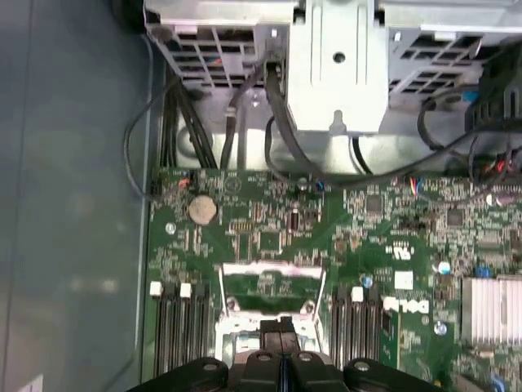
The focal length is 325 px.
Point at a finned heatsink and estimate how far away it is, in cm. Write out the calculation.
Pixel: (489, 307)
Edges: (492, 278), (492, 343)
Size in the image = 343 − 278 = 65 px
Actual size ≈ 4.4 cm
Distance from the camera = focal length × actual size ÷ size in the image = 325 × 4.4 ÷ 65 = 22.0 cm
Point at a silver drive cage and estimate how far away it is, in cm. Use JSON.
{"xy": [338, 64], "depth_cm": 15.5}
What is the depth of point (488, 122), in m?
0.172
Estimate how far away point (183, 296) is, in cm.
21.5
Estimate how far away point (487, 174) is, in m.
0.227
